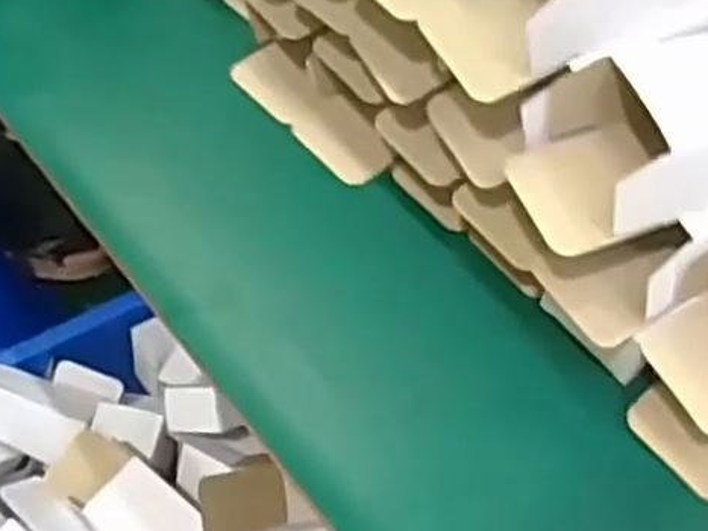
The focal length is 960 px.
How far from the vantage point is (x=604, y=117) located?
1.527 feet

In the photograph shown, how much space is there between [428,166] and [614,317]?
0.139m

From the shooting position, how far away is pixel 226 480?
2.657 feet

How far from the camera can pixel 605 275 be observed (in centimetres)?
46.4

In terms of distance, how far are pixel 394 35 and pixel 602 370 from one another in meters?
0.213

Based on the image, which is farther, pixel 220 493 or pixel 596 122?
pixel 220 493

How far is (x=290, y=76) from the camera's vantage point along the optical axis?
24.55 inches

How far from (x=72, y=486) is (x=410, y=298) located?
0.467 metres

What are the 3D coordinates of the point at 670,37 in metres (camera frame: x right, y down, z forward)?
(0.152, -0.109, 0.453)

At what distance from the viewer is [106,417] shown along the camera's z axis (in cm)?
90.5

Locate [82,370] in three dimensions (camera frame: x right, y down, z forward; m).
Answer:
(-0.252, 0.100, 0.924)

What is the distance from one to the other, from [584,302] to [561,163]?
0.070 meters

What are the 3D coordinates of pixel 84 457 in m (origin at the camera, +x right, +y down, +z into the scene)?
(-0.242, 0.174, 0.887)

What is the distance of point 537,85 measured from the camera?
450 mm

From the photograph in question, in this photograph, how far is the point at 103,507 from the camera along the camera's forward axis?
834 mm

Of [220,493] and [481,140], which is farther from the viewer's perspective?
[220,493]

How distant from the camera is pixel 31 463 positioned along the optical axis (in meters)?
0.956

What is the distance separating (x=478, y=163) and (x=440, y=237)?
2.99 inches

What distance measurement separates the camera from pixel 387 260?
555 millimetres
